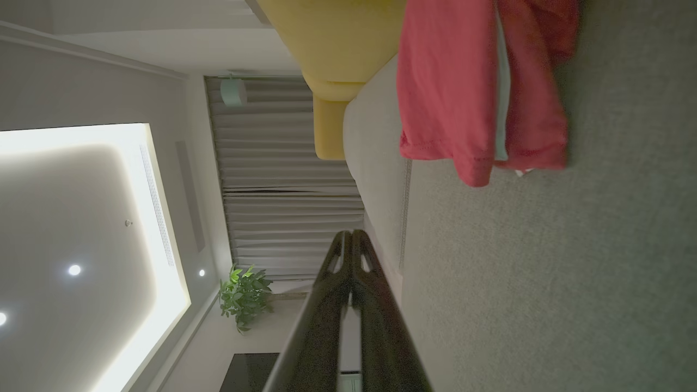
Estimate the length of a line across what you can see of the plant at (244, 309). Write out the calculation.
Physical size ≈ 70.8 cm
Edges: (243, 274), (246, 331)
Apparent size = √((246 - 243)² + (331 - 274)²) = 57 px
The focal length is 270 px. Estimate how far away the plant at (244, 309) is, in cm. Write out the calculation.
Depth = focal length · physical size / apparent size = 270 · 70.8 / 57 = 335.4 cm
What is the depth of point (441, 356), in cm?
26.7
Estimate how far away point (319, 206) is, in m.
3.929
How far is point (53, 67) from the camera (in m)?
1.693
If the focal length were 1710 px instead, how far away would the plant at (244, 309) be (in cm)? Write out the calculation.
Depth = focal length · physical size / apparent size = 1710 · 70.8 / 57 = 2124.0 cm
